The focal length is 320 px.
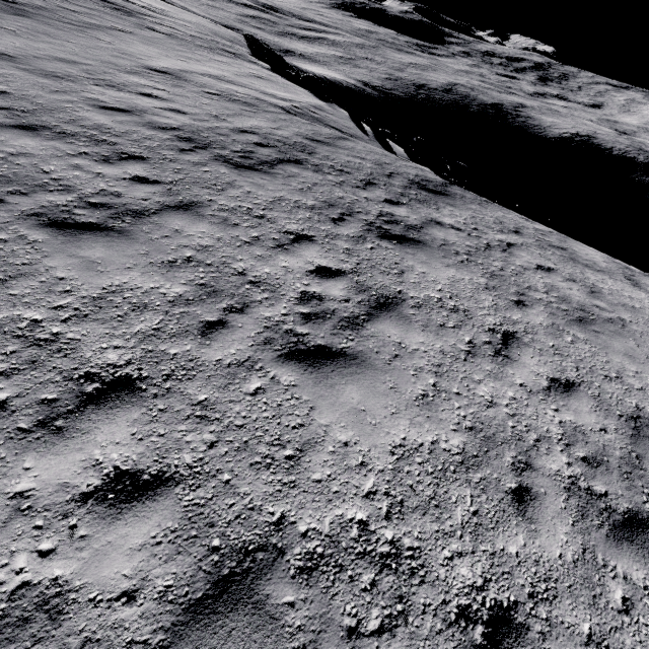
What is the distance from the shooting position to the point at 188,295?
14.7 ft

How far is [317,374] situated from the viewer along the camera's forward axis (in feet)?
13.4

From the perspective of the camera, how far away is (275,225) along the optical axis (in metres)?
6.35

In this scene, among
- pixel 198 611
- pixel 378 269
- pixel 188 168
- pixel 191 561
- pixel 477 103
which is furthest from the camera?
pixel 477 103

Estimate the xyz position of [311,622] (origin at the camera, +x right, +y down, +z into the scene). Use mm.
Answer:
(-96, 2248, 2451)

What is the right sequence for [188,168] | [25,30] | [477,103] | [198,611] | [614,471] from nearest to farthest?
[198,611] → [614,471] → [188,168] → [25,30] → [477,103]

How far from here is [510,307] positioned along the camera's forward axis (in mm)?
6305

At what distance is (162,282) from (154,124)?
6435 mm

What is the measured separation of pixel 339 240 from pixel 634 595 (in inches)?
241

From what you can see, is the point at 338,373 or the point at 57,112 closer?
the point at 338,373

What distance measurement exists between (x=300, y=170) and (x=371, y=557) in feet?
27.8

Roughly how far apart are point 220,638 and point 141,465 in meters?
1.45

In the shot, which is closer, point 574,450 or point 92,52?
point 574,450

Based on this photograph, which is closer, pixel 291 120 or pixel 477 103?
pixel 291 120

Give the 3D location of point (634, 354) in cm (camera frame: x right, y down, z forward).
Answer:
(592, 57, 620)

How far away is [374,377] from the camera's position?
168 inches

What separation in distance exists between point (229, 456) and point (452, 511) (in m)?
2.30

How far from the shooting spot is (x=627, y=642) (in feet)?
9.34

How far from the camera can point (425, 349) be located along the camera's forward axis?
4883 mm

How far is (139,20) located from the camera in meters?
18.0

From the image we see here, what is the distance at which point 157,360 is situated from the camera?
368cm

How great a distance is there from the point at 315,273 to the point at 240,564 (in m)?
4.12

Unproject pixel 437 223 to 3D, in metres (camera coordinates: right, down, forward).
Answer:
(2.91, -2.59, 8.34)
